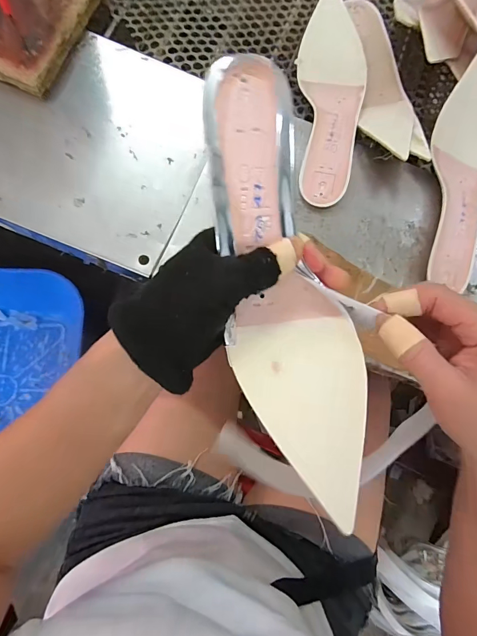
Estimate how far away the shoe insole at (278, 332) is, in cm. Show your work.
Opposite edges: (215, 62), (349, 535)
Physical size ~ 29.8 cm
Size in pixels = sqrt((349 - 215)**2 + (535 - 62)**2) = 492 px
Focal length ~ 350 px
Depth = focal length * physical size / size in pixels = 350 * 29.8 / 492 = 21.2 cm
